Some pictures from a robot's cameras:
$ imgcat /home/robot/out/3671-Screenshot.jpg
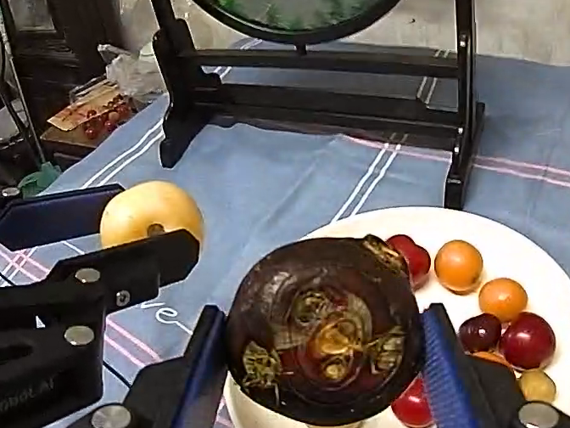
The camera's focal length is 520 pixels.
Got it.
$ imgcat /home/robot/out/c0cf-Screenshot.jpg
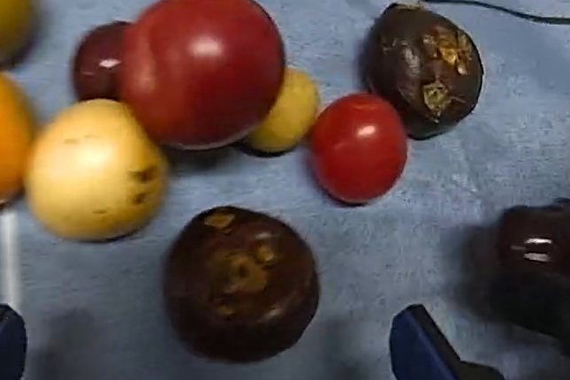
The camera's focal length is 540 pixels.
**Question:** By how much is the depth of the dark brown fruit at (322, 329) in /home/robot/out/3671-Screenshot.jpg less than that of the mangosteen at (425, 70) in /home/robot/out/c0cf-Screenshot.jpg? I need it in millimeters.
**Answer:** 54 millimeters

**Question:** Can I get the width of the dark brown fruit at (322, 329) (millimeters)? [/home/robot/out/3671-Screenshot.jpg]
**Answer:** 42 millimeters

